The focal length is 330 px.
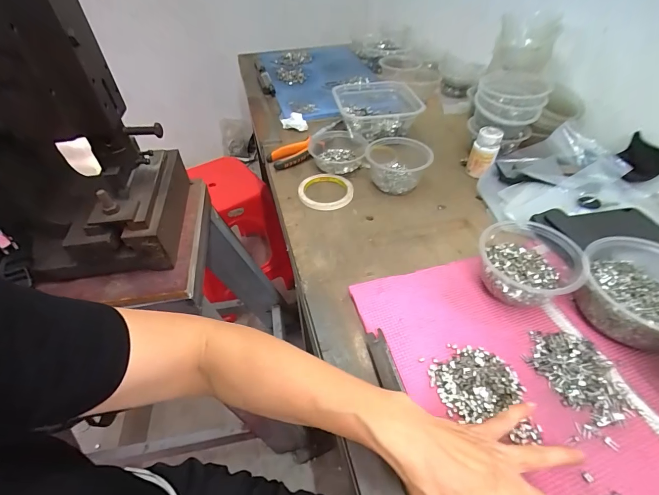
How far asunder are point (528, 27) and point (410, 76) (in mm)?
287

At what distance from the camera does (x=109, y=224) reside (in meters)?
0.462

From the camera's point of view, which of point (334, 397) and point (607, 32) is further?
point (607, 32)

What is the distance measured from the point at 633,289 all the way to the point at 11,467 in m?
0.587

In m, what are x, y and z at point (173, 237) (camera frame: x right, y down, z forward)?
(-0.253, -0.016, 0.530)

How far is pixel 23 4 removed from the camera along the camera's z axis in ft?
1.029

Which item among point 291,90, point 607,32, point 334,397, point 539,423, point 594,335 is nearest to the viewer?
point 334,397

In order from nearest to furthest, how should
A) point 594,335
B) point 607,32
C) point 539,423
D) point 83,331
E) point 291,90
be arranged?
point 83,331 < point 539,423 < point 594,335 < point 607,32 < point 291,90

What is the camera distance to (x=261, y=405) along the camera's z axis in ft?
0.959

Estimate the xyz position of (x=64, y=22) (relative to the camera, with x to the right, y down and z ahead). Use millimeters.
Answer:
(-290, -247, 359)

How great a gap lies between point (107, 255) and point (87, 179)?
18.7 centimetres

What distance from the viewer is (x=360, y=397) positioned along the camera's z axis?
0.268 metres

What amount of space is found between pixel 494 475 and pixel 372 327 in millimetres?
184

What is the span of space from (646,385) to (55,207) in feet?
2.539

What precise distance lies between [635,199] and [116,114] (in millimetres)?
799

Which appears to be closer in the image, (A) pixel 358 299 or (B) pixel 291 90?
(A) pixel 358 299

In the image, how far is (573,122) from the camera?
61.3 centimetres

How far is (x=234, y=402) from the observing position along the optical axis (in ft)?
1.011

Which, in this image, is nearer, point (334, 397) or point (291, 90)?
point (334, 397)

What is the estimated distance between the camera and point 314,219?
1.768ft

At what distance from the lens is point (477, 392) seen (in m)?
0.332

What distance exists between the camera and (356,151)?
64.8 centimetres

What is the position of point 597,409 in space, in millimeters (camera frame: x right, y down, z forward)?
(265, 159, 323)
